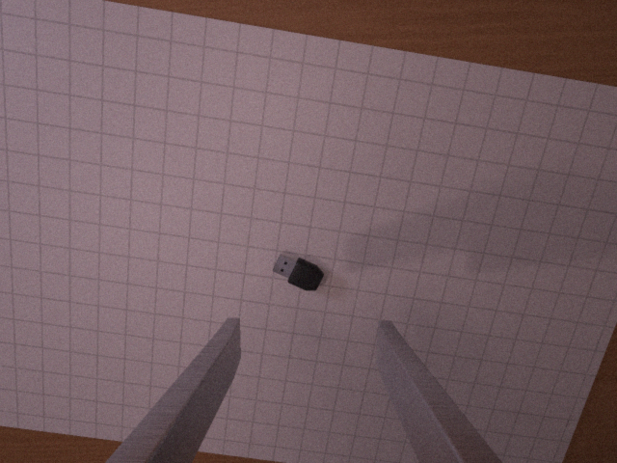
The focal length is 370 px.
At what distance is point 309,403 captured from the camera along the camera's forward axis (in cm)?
27.0

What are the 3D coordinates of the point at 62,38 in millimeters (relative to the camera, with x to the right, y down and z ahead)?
(-140, -110, 212)

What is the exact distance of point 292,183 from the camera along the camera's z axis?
0.23 m

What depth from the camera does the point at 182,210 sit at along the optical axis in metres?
0.24

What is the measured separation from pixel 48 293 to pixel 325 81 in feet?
0.75

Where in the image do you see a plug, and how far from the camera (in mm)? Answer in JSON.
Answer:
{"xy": [299, 272], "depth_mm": 235}

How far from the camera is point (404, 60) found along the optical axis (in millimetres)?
214

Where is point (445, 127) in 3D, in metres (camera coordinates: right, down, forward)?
(0.082, -0.062, 0.223)

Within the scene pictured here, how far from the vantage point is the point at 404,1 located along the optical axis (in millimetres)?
210

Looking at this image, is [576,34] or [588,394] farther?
[588,394]

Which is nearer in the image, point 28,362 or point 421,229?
point 421,229

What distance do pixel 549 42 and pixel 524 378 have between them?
0.720 feet

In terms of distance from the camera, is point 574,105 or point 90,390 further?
point 90,390

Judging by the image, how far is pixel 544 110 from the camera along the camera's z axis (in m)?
0.22

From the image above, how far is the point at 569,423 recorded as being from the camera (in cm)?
27.4

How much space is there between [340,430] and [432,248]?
0.498 feet

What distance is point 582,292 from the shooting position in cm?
24.9
